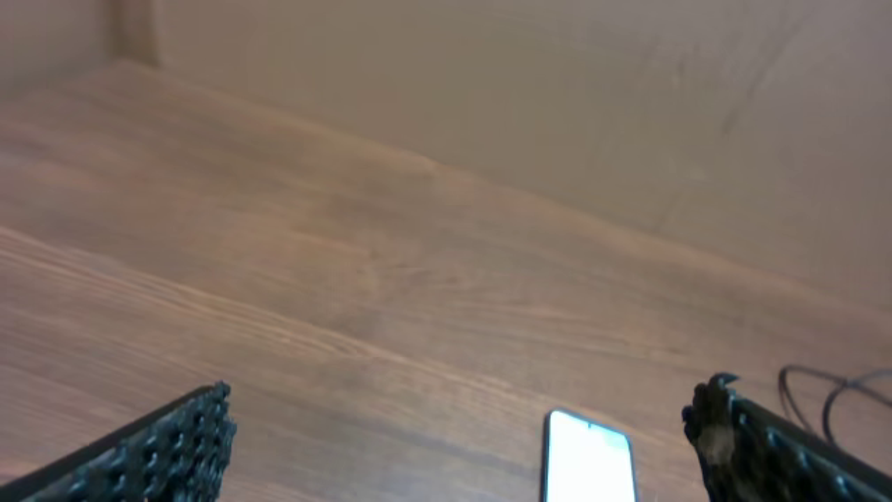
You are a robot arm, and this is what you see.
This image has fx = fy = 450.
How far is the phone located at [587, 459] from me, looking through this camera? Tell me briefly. That's 37.2 cm.
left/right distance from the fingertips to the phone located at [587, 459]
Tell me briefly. About 11.6 cm to the right.
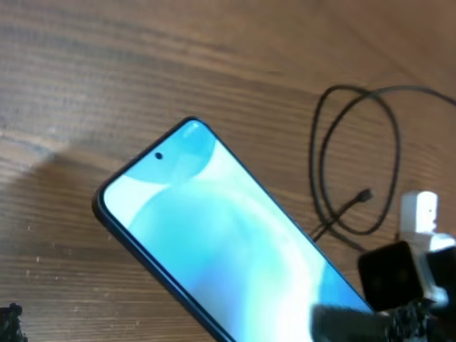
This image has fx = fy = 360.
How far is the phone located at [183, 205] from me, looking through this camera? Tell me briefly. That's 15.0 cm.
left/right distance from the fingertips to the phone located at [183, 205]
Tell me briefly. About 0.5 cm to the left.
